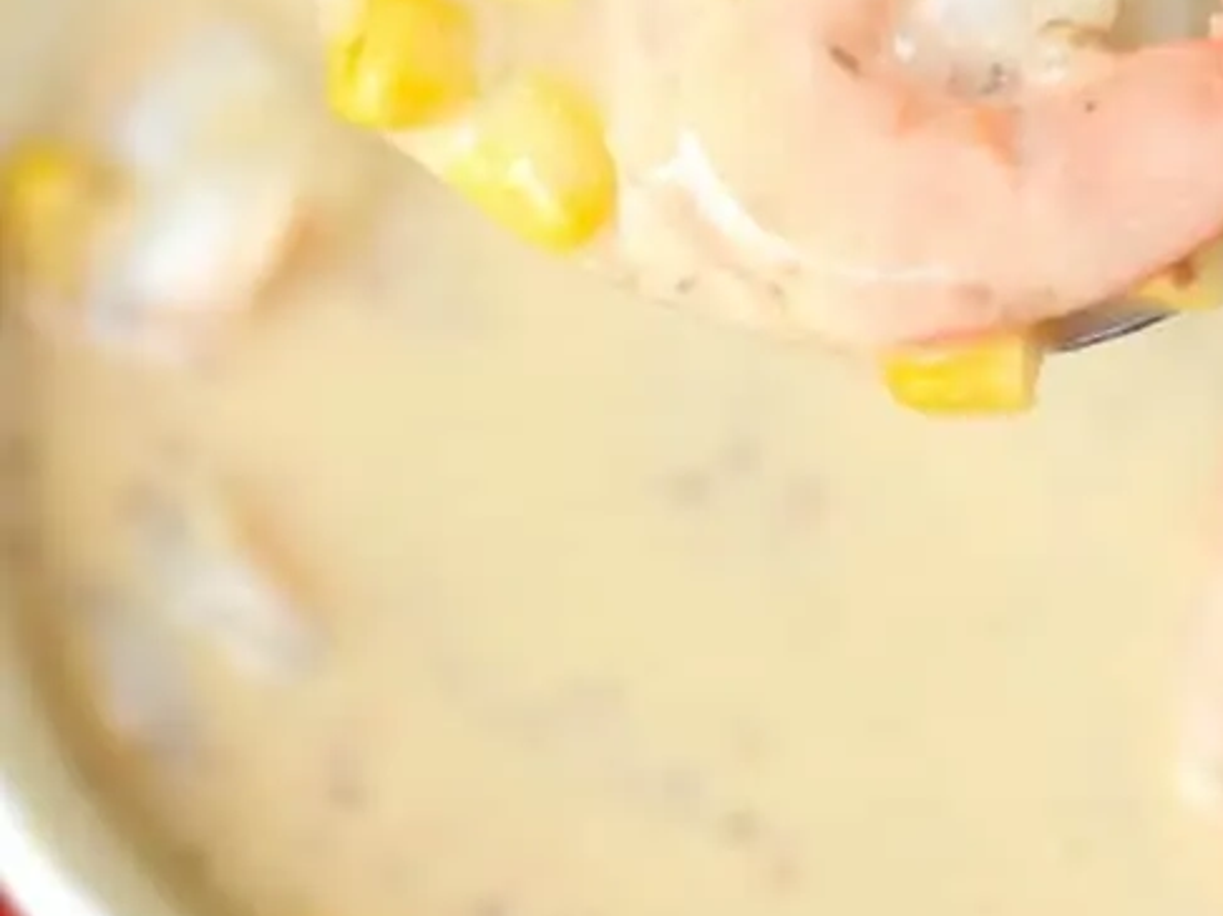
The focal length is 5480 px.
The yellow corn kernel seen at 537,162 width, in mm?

I'd put it at 9 millimetres.

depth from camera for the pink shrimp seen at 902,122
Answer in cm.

Estimated at 31.3 centimetres.

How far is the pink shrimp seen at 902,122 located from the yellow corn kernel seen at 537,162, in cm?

About 2.3 centimetres.

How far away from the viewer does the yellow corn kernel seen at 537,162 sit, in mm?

Approximately 323 millimetres.

